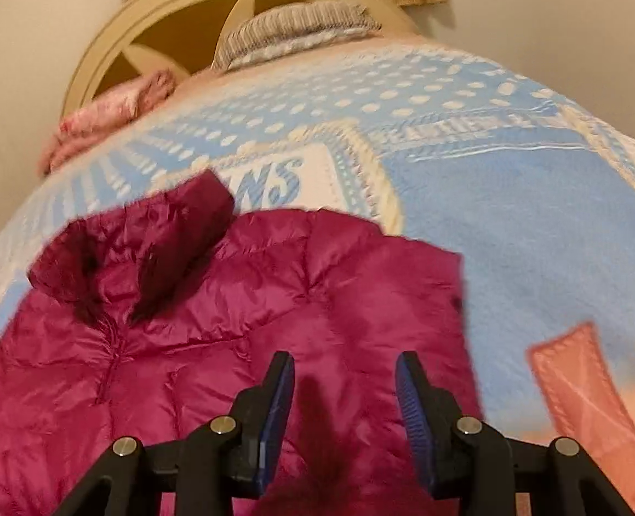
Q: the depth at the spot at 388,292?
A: 6.6 inches
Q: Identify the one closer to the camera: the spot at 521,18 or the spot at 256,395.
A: the spot at 256,395
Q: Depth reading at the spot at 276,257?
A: 8.7 inches
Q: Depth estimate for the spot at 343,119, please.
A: 16.8 inches
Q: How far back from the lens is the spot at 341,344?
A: 6.3 inches
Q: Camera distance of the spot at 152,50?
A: 47.2 inches
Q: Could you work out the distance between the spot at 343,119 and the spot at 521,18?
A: 61.7 inches
